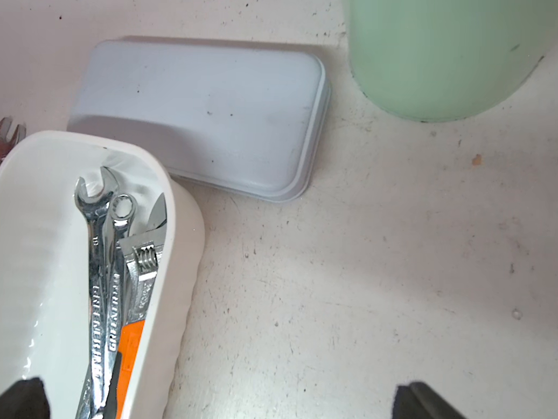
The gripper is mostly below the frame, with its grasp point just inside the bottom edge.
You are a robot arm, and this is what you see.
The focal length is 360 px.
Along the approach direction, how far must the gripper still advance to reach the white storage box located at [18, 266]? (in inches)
~7.1 in

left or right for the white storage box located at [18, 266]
left

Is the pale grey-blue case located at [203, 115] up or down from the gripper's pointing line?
up

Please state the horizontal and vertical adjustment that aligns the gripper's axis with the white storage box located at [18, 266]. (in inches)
left: 7.0 in and down: 3.7 in

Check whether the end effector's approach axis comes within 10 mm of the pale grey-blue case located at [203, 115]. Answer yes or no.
no

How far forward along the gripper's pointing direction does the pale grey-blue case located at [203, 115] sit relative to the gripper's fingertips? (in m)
~0.191 m

